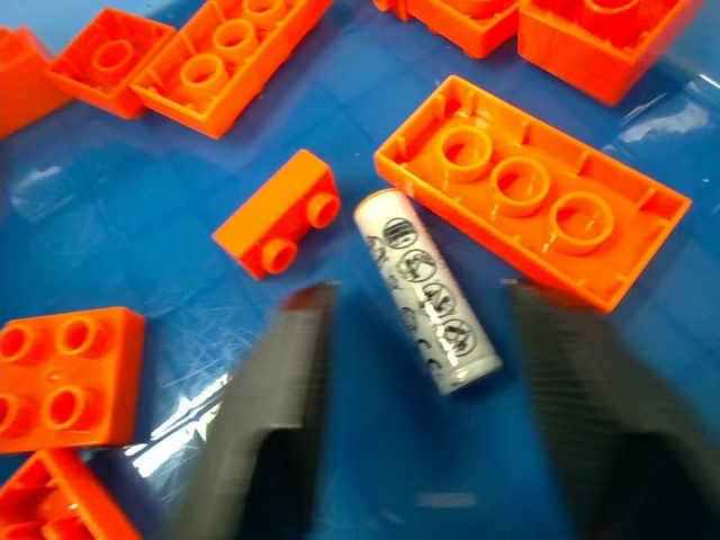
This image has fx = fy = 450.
Is the gap between the camera and the silver-grey battery at (428, 294) smaller than 21 cm? Yes or no?
Answer:
yes
Is the gap between the camera and the surface at (570, 80) smaller than 6.3 cm? Yes or no?
Answer:
no
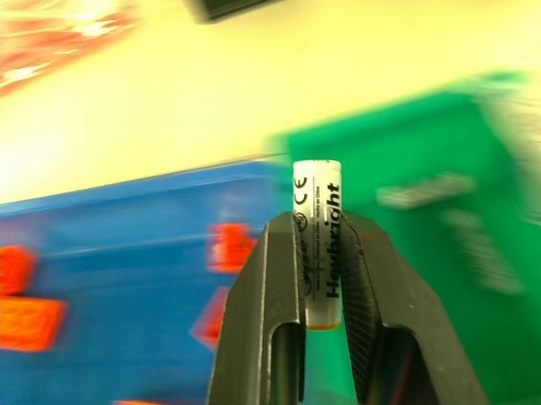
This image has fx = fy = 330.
Is the gap between the camera and the surface at (126, 35) smaller than 15 cm? Yes or no?
Answer:
no
Is the gap between the camera and the surface at (514, 286) smaller than 40 cm? Yes or no?
Answer:
yes
